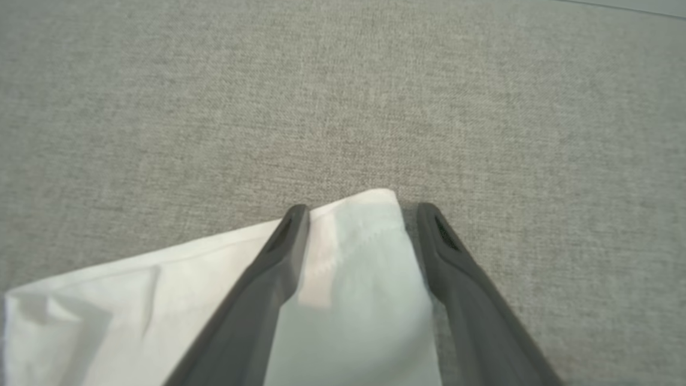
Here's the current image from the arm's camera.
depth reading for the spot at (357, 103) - 0.117 m
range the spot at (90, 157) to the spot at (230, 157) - 0.057 m
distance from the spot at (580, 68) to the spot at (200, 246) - 0.167 m
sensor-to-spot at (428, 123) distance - 0.113 m
